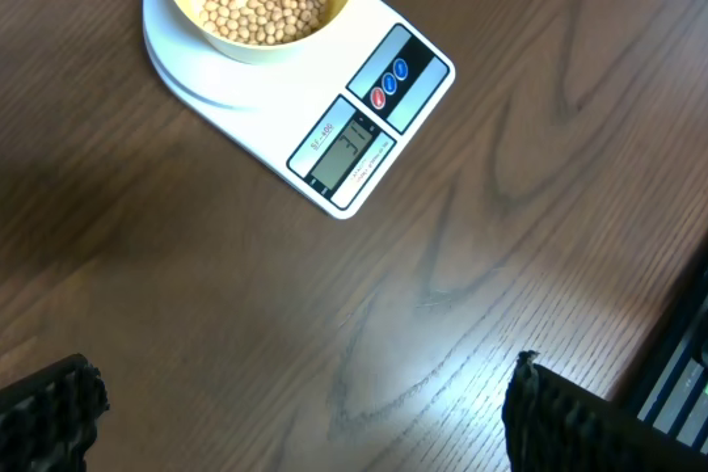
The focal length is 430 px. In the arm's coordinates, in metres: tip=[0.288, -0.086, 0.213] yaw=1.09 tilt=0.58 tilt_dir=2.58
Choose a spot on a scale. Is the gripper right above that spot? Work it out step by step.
Scale: at (325, 110)
Going straight down, the gripper lands at: (290, 319)
Gap right in the picture ~ 0.023 m
Gap up in the picture ~ 0.150 m
Picture right, in the arm's axes = (cos(yaw), sin(yaw)) = (cos(1.09), sin(1.09)) = (0.462, 0.887)
Picture up, in the arm's axes = (-sin(yaw), cos(yaw)) = (-0.887, 0.462)
Move = gap right * picture right + gap up * picture up = 0.023 * (0.462, 0.887) + 0.150 * (-0.887, 0.462) = (-0.122, 0.090) m
New position = tip + move = (0.288, -0.086) + (-0.122, 0.090) = (0.166, 0.004) m
Distance to move = sqrt((-0.122)**2 + 0.090**2) = 0.152 m
Lined up (within 0.02 m)? 0.152 >= 0.02, so no
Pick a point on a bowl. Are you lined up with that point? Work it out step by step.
Bowl: at (247, 53)
Going straight down, the gripper lands at: (290, 319)
Gap right in the picture ~ -0.030 m
Gap up in the picture ~ 0.165 m
Picture right, in the arm's axes = (cos(yaw), sin(yaw)) = (cos(1.09), sin(1.09)) = (0.462, 0.887)
Picture up, in the arm's axes = (-sin(yaw), cos(yaw)) = (-0.887, 0.462)
Move = gap right * picture right + gap up * picture up = -0.030 * (0.462, 0.887) + 0.165 * (-0.887, 0.462) = (-0.160, 0.050) m
New position = tip + move = (0.288, -0.086) + (-0.160, 0.050) = (0.128, -0.036) m
Distance to move = sqrt((-0.160)**2 + 0.050**2) = 0.168 m
Lined up (within 0.02 m)? 0.168 >= 0.02, so no
